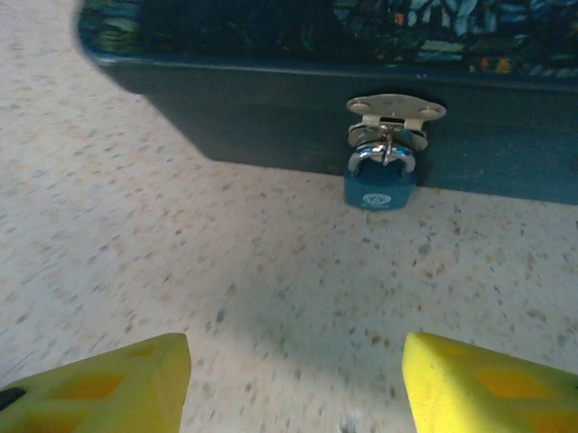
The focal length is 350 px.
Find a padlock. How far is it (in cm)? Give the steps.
Position in the image: (376, 185)
Endpoints: (344, 177), (416, 177)
Size in pixels = 416 - 344 = 72 px
True size: about 2.4 cm
Distance from the camera = focal length * true size / size in pixels = 350 * 2.4 / 72 = 11.7 cm
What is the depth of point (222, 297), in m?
0.146
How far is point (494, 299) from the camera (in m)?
0.129
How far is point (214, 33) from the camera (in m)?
0.084
